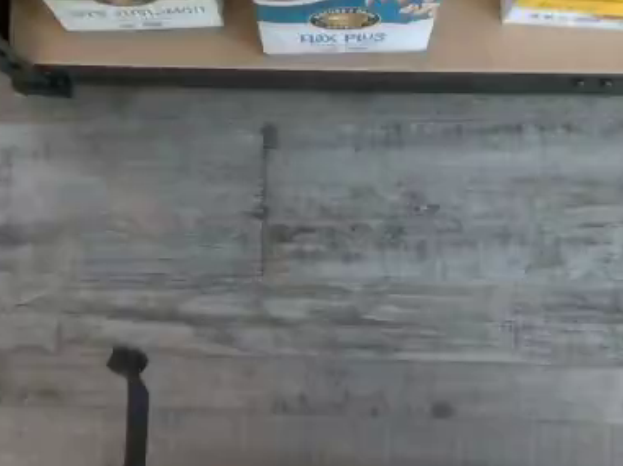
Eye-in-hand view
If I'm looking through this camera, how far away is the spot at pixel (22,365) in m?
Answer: about 0.84 meters
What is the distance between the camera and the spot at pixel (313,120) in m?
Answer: about 0.85 meters
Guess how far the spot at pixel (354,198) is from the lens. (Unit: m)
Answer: about 0.85 meters
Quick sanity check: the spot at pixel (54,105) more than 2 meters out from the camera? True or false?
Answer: false
